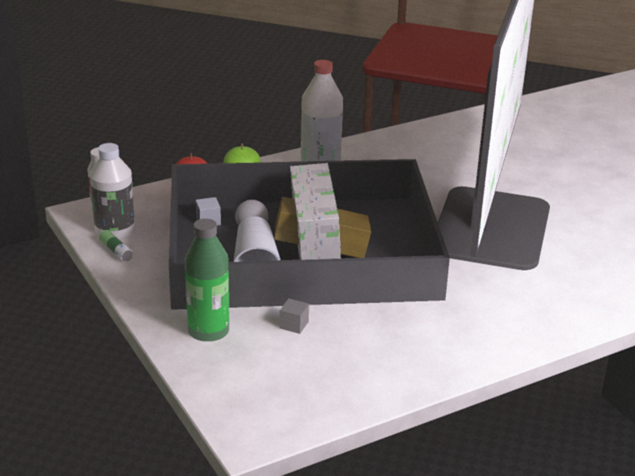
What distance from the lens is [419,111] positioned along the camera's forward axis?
437.9 centimetres

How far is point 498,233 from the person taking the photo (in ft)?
6.01

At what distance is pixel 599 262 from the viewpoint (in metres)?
1.78

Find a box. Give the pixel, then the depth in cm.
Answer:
[315, 212], 169.2 cm

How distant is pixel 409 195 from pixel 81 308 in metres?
1.57

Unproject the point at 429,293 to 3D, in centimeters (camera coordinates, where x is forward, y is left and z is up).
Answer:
(167.9, -16.3, -8.0)

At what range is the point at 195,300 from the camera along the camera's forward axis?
155.8cm

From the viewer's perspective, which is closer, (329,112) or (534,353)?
(534,353)

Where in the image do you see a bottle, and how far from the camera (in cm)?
(112, 193), 176.6 cm

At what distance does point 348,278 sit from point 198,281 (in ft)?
0.76

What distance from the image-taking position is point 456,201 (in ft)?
6.29

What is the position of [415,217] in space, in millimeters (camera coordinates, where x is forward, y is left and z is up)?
(1881, -160, 33)

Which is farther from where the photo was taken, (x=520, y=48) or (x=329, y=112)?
(x=329, y=112)

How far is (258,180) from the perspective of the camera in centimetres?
188.9

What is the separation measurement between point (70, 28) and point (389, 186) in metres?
3.41

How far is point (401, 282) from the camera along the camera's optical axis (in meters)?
1.66

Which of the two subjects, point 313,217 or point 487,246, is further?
point 487,246

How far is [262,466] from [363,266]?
37.1 cm

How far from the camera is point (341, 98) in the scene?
192.2cm
